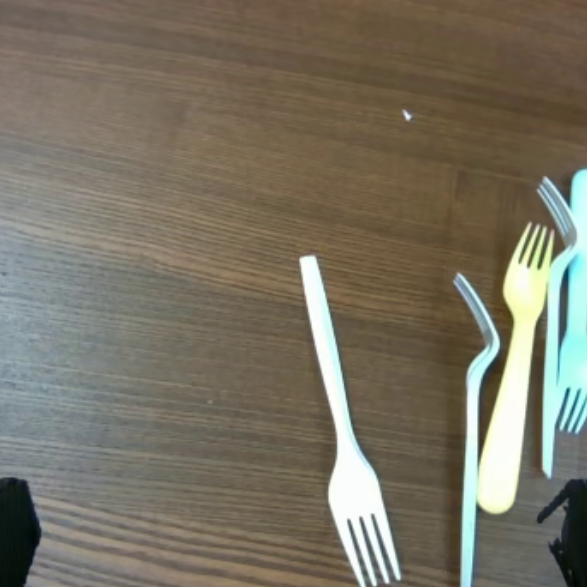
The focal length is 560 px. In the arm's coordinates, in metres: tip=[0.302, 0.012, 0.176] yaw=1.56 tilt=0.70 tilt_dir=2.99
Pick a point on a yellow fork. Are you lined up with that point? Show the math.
Yellow fork: at (527, 272)
Spot straight below the gripper: (253, 464)
Error right in the image ≈ 0.153 m
Error up in the image ≈ 0.106 m
Image right, in the arm's axes = (cos(yaw), sin(yaw)) = (cos(1.56), sin(1.56)) = (0.011, 1.000)
Image up, in the arm's axes = (-sin(yaw), cos(yaw)) = (-1.000, 0.011)
Move = error right × image right + error up × image up = 0.153 × (0.011, 1.000) + 0.106 × (-1.000, 0.011) = (-0.104, 0.154) m
New position = tip + move = (0.302, 0.012) + (-0.104, 0.154) = (0.198, 0.166) m
Distance to move = √((-0.104)² + 0.154²) = 0.186 m
Lined up (within 0.02 m)? 0.186 ≥ 0.02, so no
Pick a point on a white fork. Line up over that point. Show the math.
White fork: at (356, 502)
Spot straight below the gripper: (253, 464)
Error right in the image ≈ 0.052 m
Error up in the image ≈ -0.017 m
Image right, in the arm's axes = (cos(yaw), sin(yaw)) = (cos(1.56), sin(1.56)) = (0.011, 1.000)
Image up, in the arm's axes = (-sin(yaw), cos(yaw)) = (-1.000, 0.011)
Move = error right × image right + error up × image up = 0.052 × (0.011, 1.000) + (-0.017) × (-1.000, 0.011) = (0.018, 0.052) m
New position = tip + move = (0.302, 0.012) + (0.018, 0.052) = (0.320, 0.064) m
Distance to move = √(0.018² + 0.052²) = 0.055 m
Lined up to begin with (within 0.02 m)? 0.055 ≥ 0.02, so no
